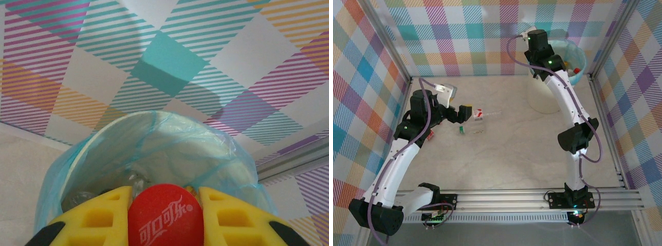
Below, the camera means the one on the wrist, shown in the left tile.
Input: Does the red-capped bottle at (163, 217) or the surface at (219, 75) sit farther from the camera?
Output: the surface at (219, 75)
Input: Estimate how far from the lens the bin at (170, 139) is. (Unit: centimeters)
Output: 29 centimeters
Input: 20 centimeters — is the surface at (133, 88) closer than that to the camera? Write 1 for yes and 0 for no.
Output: 0
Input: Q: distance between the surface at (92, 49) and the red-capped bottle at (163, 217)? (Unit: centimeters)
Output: 28 centimeters
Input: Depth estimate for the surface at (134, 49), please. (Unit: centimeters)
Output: 29 centimeters
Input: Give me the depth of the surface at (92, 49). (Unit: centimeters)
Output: 29 centimeters
